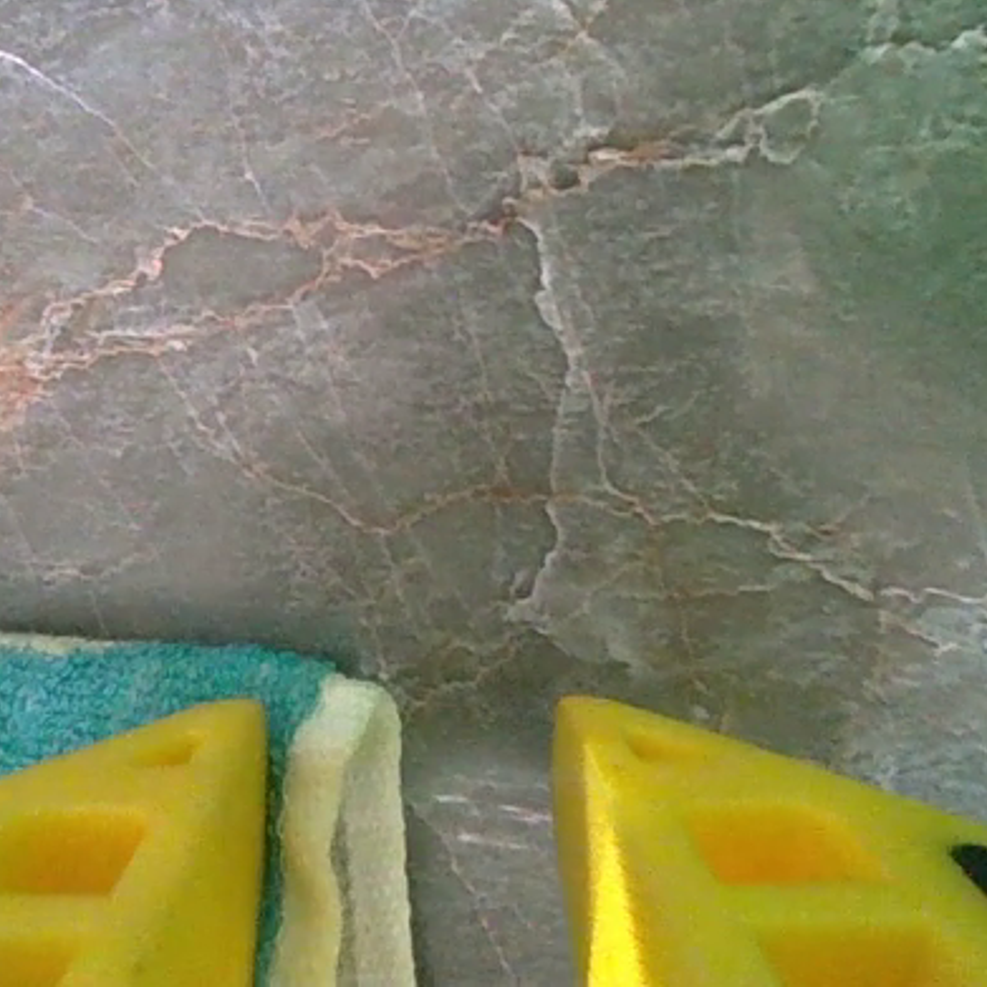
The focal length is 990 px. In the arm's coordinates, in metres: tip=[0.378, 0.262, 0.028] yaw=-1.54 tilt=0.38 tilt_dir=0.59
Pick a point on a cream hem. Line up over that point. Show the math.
Cream hem: pixel (347, 836)
Going straight down, the gripper lands at: (427, 703)
Error right in the picture ≈ -0.006 m
Error up in the picture ≈ -0.010 m
Picture right, in the arm's axes = (cos(yaw), sin(yaw)) = (cos(-1.54), sin(-1.54)) = (0.031, -1.000)
Picture up, in the arm's axes = (-sin(yaw), cos(yaw)) = (1.000, 0.031)
Move = error right × picture right + error up × picture up = -0.006 × (0.031, -1.000) + (-0.010) × (1.000, 0.031) = (-0.010, 0.006) m
Goal = tip + move = (0.378, 0.262) + (-0.010, 0.006) = (0.368, 0.268) m
Length of the move = √((-0.010)² + 0.006²) = 0.012 m
Lined up before moving (within 0.02 m)? 0.012 < 0.02, so yes
